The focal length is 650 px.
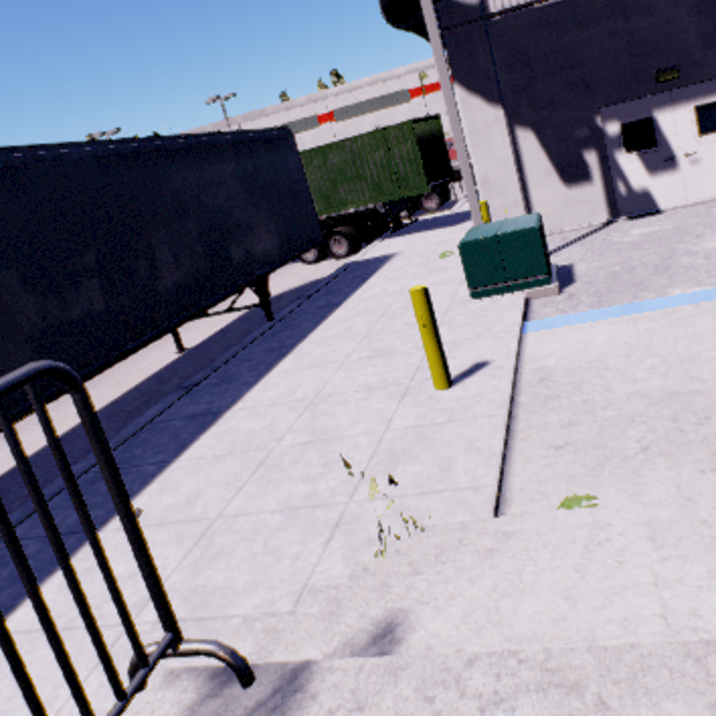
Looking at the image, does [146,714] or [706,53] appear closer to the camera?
[146,714]

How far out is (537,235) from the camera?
9.76m

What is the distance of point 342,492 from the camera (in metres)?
5.74

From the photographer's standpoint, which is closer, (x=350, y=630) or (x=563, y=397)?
(x=350, y=630)

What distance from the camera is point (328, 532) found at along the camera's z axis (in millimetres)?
5208

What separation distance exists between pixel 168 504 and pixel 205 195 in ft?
20.9

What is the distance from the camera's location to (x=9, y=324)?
7.32m

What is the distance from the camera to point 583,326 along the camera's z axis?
8.14 m

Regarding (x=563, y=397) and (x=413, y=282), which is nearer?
(x=563, y=397)

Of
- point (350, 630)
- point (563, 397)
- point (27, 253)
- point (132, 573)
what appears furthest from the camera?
point (27, 253)

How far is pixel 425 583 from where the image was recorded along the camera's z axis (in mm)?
2886

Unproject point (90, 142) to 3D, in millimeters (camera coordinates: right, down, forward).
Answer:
(-3594, -2957, 8847)

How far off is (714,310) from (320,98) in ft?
229

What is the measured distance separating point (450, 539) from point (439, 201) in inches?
915

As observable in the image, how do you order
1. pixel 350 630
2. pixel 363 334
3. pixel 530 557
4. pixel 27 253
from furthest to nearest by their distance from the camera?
pixel 363 334
pixel 27 253
pixel 530 557
pixel 350 630

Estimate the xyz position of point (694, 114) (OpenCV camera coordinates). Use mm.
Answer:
(7340, -5315, 13003)

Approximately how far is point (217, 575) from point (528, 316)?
5928mm

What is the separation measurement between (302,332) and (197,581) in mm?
6850

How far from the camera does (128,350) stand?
29.3 feet

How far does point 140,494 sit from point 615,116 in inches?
482

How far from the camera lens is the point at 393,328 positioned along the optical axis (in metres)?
10.2

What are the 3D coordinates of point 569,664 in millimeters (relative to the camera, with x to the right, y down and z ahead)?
(512, 722, 1595)

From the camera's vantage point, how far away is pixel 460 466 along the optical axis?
5547 millimetres
